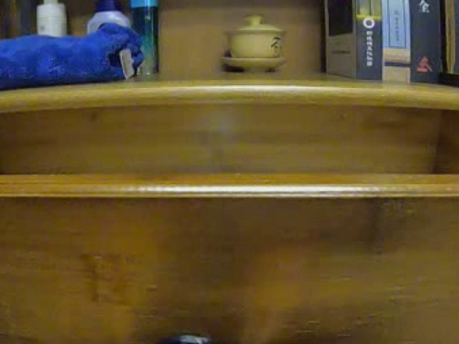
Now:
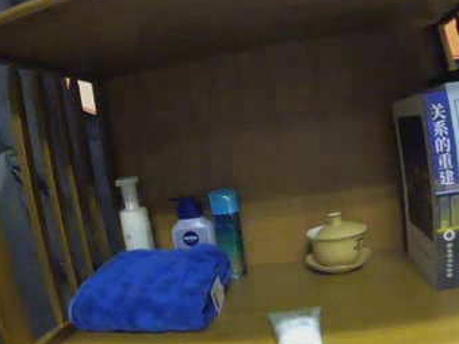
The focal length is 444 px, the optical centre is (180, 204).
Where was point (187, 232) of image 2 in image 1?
[103, 24]
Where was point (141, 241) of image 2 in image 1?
[54, 30]
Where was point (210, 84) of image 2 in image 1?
out of view
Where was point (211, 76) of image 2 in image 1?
out of view
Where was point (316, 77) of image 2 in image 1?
out of view
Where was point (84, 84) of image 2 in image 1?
out of view
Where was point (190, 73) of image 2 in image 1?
out of view
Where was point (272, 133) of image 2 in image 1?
out of view
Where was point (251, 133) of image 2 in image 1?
out of view
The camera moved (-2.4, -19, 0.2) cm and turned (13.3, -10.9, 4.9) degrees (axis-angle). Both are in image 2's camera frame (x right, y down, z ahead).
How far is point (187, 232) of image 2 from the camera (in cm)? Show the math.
Match in image 1: (103, 24)
Lens distortion: too large to triangulate
Depth by eye: about 65.2 cm
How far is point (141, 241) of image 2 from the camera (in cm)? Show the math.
Match in image 1: (54, 30)
Lens distortion: too large to triangulate
Depth by eye: about 68.1 cm
